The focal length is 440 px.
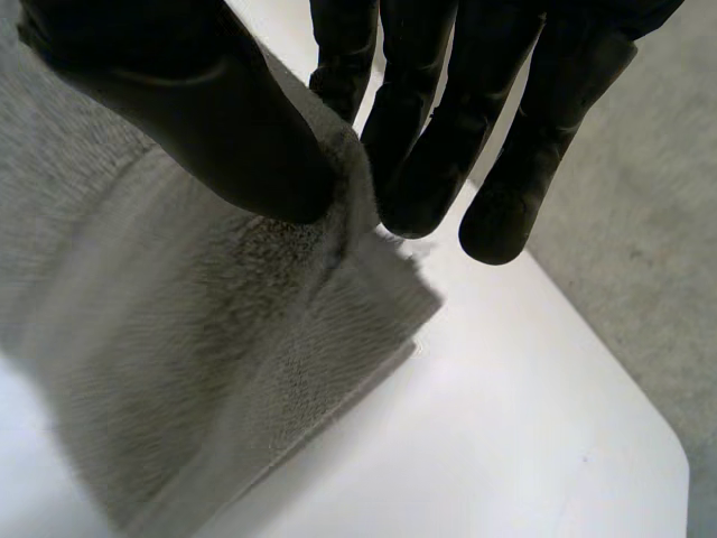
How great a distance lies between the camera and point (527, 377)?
429 mm

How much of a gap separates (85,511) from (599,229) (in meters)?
0.608

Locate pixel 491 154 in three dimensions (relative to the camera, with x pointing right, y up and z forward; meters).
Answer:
(0.200, 0.163, 0.644)

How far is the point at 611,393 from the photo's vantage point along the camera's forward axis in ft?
1.706

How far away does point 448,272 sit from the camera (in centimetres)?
46.4

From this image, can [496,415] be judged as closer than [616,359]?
Yes

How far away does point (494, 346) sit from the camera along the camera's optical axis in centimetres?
42.9

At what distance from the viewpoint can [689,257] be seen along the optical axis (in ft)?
1.724

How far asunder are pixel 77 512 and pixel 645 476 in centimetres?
51.2

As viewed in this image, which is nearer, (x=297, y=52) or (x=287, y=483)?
(x=287, y=483)

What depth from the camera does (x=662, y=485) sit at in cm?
46.5

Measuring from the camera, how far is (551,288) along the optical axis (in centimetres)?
61.2

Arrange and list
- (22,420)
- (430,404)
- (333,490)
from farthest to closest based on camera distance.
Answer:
(430,404), (333,490), (22,420)

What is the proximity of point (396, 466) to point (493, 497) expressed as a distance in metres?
0.086

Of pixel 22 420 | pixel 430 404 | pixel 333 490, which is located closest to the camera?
pixel 22 420

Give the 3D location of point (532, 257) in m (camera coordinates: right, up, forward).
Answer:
(0.258, 0.012, 0.638)

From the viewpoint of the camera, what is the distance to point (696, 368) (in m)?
0.544

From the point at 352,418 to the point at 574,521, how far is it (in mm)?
211

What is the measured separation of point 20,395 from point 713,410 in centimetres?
69.7

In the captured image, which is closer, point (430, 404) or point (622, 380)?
point (430, 404)

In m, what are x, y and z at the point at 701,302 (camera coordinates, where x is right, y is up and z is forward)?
(0.419, -0.044, 0.528)

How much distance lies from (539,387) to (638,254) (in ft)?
0.847

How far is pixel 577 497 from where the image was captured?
14.32 inches
